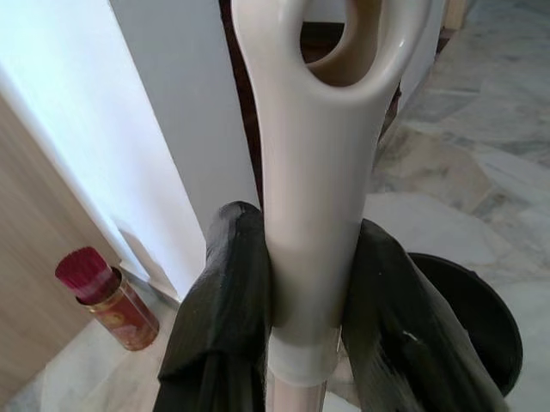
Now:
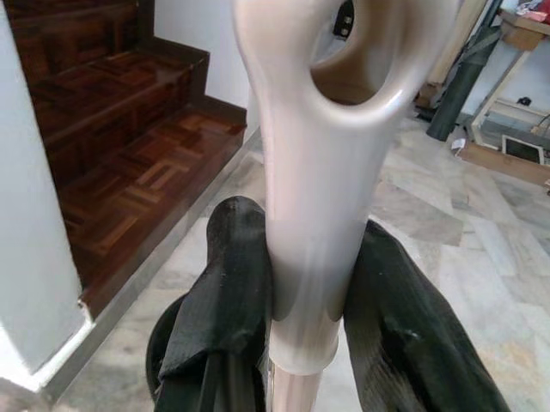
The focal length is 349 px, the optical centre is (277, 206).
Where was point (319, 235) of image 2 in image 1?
moved
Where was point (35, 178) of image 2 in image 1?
[240, 163]
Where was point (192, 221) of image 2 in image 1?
hidden
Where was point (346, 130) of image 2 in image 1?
moved
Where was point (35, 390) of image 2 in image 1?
hidden
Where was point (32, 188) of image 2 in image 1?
[238, 172]
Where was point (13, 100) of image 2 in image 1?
[226, 99]
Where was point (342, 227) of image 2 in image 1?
moved
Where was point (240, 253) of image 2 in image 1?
on the gripper
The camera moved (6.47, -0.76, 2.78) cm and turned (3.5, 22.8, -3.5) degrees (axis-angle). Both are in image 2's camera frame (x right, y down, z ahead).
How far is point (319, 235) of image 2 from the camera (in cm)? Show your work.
Same point in image 1: it moved, so can't triangulate
Depth: about 6.6 cm
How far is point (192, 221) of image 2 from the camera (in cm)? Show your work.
Same point in image 1: hidden, so can't triangulate
Depth: about 114.9 cm
